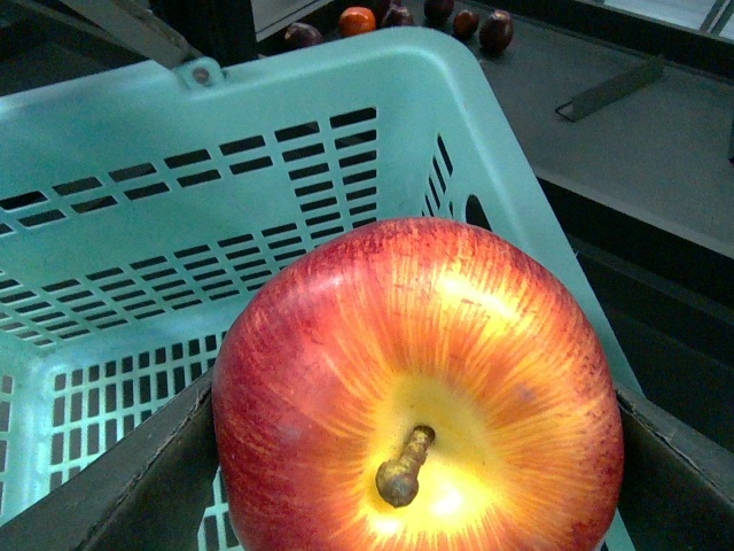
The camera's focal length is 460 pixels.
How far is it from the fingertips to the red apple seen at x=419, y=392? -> 3 cm
